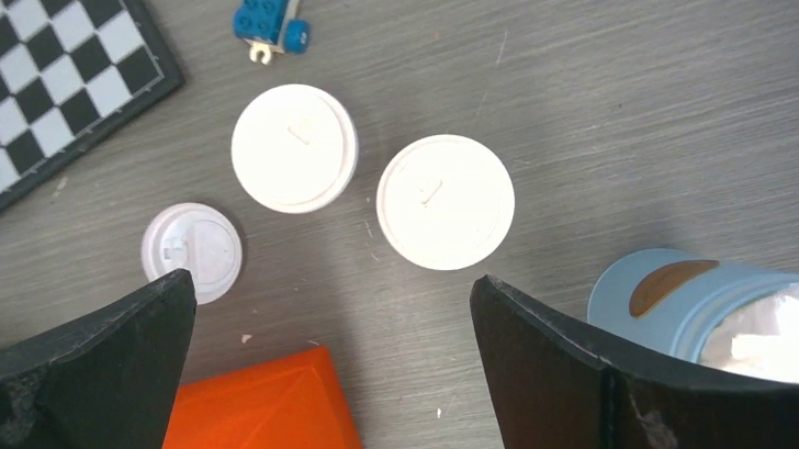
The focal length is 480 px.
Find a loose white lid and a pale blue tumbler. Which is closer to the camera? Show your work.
Loose white lid: at (192, 250), depth ≈ 43.8 cm
Pale blue tumbler: at (694, 307), depth ≈ 24.6 cm
Comparison: 24.6 < 43.8
Closer: pale blue tumbler
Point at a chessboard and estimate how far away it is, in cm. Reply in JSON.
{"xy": [2, 77], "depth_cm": 45.5}
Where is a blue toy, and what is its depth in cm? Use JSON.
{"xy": [274, 0], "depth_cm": 37.6}
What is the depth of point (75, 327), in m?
0.097
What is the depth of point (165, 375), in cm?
12.4
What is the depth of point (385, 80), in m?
0.407
